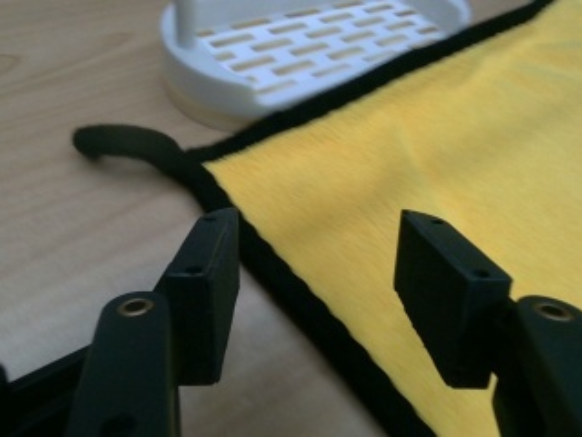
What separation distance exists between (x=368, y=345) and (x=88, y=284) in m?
0.089

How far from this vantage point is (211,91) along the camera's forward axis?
0.493 ft

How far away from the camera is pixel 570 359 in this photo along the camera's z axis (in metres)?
0.056

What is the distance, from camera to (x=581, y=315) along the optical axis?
66 mm

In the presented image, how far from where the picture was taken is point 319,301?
12.9 cm

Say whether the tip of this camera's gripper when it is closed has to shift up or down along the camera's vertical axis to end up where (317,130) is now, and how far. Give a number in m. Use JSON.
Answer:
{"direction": "up", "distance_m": 0.046}

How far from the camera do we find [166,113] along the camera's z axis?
16.5 cm

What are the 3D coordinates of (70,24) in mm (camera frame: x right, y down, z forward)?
(-107, -94, 187)

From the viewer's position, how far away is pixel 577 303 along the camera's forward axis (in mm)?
149

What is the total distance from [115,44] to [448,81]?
172 mm

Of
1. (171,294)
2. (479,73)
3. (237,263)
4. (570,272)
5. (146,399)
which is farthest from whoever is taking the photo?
(479,73)

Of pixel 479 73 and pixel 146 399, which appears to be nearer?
pixel 146 399

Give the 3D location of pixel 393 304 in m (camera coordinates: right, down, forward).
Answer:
(0.035, 0.029, 0.134)

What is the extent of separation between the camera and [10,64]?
164 millimetres

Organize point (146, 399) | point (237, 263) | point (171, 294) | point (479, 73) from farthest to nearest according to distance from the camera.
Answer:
point (479, 73), point (237, 263), point (171, 294), point (146, 399)

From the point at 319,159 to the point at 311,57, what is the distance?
0.179 ft

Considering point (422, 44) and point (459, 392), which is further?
point (422, 44)

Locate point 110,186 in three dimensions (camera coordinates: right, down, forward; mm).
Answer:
(-65, -11, 140)

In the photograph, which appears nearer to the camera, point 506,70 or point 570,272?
point 570,272

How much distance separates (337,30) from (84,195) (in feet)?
0.482

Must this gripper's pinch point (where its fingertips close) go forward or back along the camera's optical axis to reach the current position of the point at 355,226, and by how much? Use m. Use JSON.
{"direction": "forward", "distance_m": 0.036}

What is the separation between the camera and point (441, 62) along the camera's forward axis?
0.735 ft

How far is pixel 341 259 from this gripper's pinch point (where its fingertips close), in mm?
30

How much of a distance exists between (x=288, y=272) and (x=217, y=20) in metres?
0.125

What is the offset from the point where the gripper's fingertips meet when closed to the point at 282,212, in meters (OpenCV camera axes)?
(-0.010, -0.010, 0.034)

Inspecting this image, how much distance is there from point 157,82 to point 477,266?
15.4 cm

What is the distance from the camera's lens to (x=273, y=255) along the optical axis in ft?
0.443
